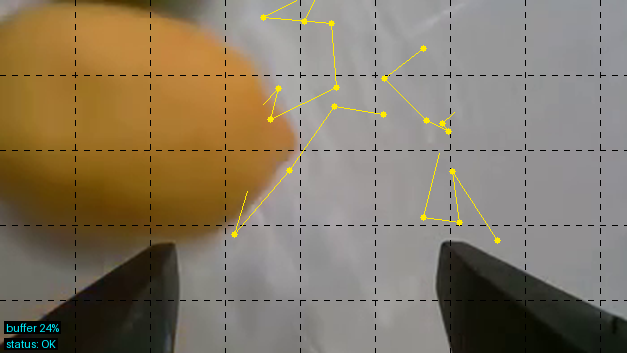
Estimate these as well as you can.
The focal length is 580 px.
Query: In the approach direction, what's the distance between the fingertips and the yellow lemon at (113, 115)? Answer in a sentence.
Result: Projected onto the approach axis, the distance from the fingertips to the yellow lemon at (113, 115) comes to 0.9 inches.
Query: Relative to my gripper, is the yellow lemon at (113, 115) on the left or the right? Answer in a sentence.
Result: In the photo, the yellow lemon at (113, 115) is found to the left of the gripper.
